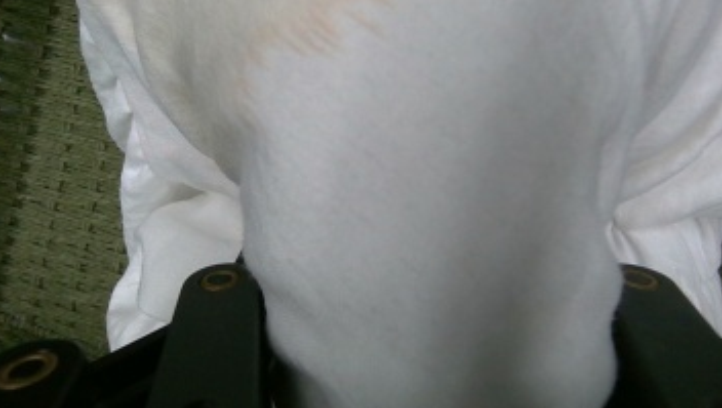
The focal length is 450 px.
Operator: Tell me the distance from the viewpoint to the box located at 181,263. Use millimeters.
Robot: I'd need a view that shows the box, and this one doesn't.
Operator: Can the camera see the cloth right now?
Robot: yes
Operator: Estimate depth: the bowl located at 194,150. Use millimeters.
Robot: I can't tell, because I don't see any bowl.
